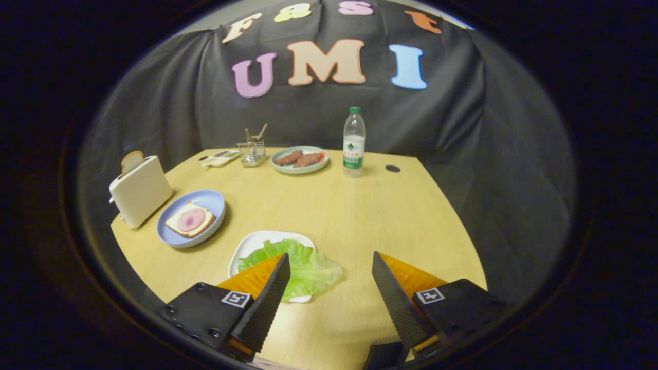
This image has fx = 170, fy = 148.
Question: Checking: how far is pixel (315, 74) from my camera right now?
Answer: Roughly 25.1 inches

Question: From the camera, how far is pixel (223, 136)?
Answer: Roughly 35.4 inches

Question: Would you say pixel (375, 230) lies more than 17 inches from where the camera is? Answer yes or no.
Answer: No

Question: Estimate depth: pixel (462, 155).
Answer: Roughly 27.5 inches

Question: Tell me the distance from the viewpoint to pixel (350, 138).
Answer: Roughly 18.3 inches

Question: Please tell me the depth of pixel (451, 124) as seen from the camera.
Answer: Roughly 24.5 inches

